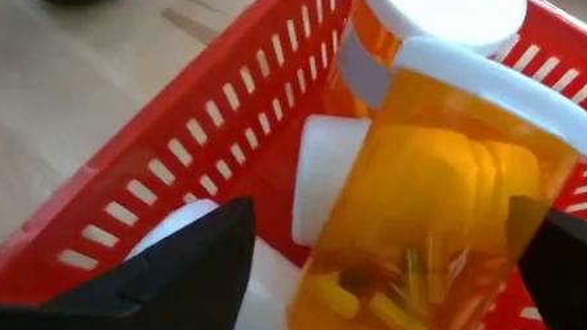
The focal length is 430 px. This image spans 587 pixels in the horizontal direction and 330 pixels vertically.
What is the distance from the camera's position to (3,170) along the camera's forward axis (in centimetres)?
21.2

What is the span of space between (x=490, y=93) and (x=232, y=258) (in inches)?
2.41

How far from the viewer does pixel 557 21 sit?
0.369 ft

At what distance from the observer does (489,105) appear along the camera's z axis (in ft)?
0.236

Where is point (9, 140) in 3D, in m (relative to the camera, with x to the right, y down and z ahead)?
(-0.134, -0.012, 0.220)

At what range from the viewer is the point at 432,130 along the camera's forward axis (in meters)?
0.076

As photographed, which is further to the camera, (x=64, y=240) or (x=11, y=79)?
(x=11, y=79)

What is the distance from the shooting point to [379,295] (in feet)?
0.281

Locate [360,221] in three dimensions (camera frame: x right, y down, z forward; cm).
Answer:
(1.4, 1.1, 8.4)

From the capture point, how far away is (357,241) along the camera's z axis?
0.280ft

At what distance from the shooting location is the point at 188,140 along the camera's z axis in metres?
0.128

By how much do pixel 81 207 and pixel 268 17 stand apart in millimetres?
70

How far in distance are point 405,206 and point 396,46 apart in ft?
0.137

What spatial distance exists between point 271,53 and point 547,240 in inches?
3.68

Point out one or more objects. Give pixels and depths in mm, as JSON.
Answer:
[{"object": "orange pill bottle", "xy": [432, 218], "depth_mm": 78}]

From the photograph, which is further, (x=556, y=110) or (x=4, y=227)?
(x=4, y=227)

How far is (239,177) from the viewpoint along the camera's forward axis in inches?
6.33

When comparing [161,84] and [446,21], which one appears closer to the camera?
[446,21]
